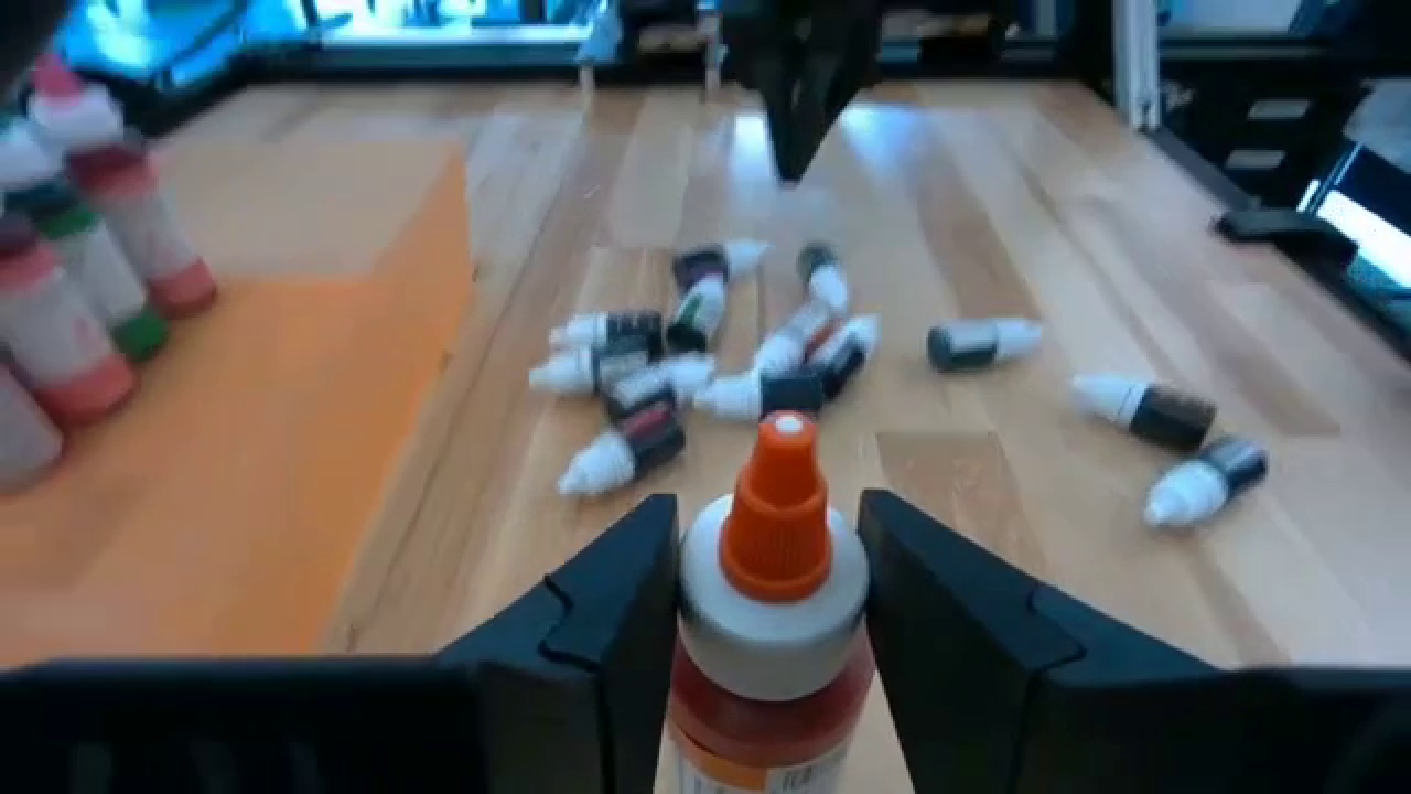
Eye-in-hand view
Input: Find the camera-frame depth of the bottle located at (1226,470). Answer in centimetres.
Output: 23.1 cm
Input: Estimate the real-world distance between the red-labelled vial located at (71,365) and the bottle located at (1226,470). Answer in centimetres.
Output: 41.5 cm
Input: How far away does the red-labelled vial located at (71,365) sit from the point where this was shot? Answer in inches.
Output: 10.6 in
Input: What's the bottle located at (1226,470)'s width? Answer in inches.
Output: 0.7 in
